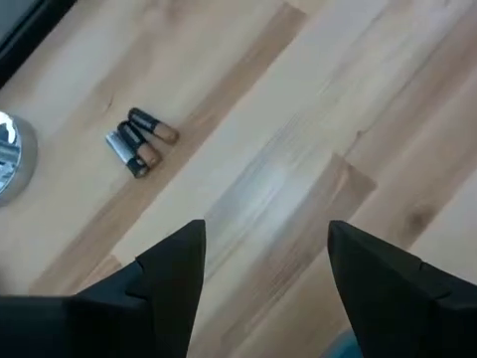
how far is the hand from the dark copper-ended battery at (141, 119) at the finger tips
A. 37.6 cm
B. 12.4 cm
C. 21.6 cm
C
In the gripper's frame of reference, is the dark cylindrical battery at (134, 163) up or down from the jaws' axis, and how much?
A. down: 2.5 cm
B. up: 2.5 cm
A
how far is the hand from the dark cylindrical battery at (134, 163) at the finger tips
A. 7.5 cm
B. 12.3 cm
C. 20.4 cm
C
